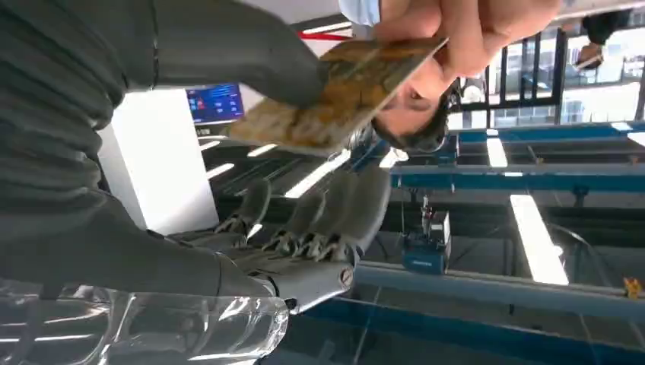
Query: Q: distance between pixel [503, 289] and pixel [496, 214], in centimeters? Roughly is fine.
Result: Somewhere around 147 cm.
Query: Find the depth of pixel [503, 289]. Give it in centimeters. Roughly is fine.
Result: The depth is 206 cm.
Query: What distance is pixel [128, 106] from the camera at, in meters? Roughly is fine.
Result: 3.09 m.
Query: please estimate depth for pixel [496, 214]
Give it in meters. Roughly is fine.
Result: Its depth is about 3.34 m.
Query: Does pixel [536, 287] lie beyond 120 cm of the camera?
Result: yes
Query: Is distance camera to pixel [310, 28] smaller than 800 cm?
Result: yes
